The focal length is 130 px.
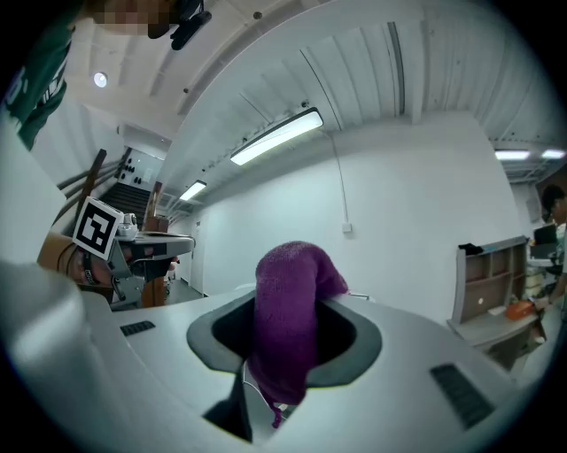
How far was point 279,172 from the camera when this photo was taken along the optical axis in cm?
182.0

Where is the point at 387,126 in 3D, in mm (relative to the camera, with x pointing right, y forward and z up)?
(1122, 1054, 1089)

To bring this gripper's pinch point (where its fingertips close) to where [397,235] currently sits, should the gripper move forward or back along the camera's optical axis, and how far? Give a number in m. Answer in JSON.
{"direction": "forward", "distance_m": 0.818}

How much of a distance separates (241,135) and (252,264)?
1.755m

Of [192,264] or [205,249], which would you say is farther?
[192,264]

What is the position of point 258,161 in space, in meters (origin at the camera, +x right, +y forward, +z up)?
(-0.443, 2.064, 1.051)

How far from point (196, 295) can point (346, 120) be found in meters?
4.273

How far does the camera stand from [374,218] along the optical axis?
3.476 ft

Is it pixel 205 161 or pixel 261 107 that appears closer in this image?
pixel 261 107

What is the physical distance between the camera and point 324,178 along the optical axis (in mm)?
1408

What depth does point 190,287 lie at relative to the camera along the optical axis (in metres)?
3.095

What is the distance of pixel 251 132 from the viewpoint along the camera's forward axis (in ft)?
4.822

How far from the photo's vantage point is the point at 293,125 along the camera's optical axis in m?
1.033

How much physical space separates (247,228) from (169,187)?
261.5cm

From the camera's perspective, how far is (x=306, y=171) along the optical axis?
155.6 cm

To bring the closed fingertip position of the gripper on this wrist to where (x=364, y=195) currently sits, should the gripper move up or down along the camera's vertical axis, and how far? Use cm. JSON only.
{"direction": "up", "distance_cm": 32.7}

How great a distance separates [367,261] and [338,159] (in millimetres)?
1092

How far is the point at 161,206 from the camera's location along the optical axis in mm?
3344

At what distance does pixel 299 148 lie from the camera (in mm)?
1700

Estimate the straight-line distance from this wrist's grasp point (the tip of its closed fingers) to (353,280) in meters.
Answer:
1.224

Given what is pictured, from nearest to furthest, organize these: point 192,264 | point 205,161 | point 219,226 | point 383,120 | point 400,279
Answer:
point 400,279
point 383,120
point 205,161
point 219,226
point 192,264

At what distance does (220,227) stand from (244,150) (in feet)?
5.487

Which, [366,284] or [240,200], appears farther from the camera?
[240,200]

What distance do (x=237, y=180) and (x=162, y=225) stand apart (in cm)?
192.8

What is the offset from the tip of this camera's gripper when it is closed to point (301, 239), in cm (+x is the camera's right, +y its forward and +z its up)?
(18.6, 133.9, -10.1)

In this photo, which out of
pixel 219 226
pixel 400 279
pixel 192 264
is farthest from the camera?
pixel 192 264

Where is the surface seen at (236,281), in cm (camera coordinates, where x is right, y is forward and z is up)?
(-78.2, 197.7, -90.4)
